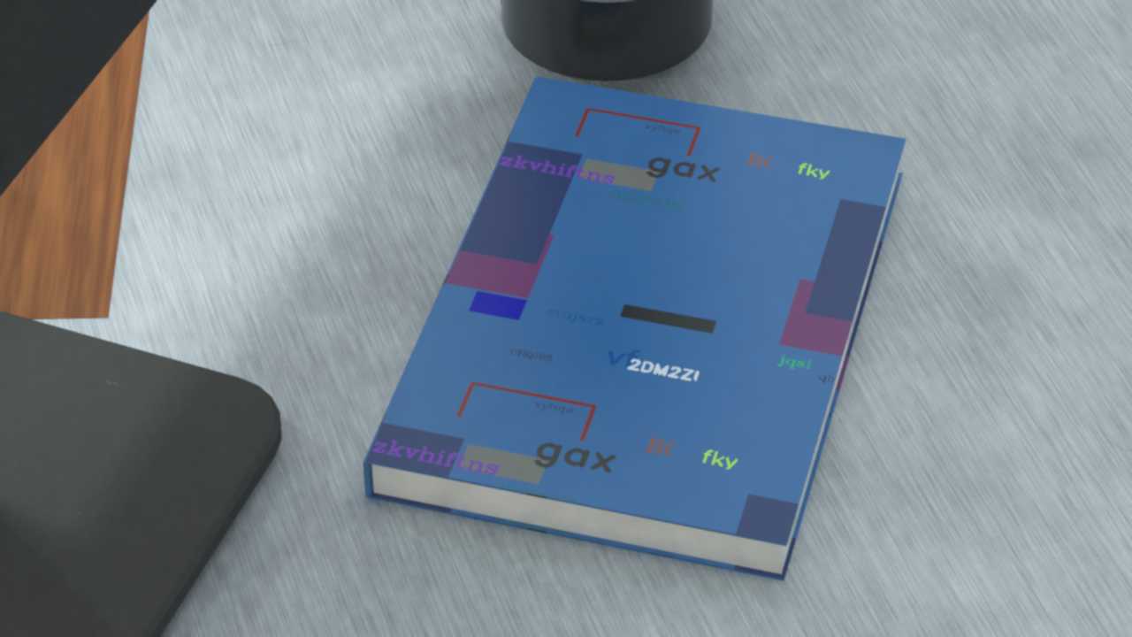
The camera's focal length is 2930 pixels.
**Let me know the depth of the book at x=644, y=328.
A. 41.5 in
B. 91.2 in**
A

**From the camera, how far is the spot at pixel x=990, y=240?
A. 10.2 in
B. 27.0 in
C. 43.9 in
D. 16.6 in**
C

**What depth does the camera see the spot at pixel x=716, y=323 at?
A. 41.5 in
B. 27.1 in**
A

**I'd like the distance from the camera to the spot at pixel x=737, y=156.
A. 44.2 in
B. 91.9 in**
A

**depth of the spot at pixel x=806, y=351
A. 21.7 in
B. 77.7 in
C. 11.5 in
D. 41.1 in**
D

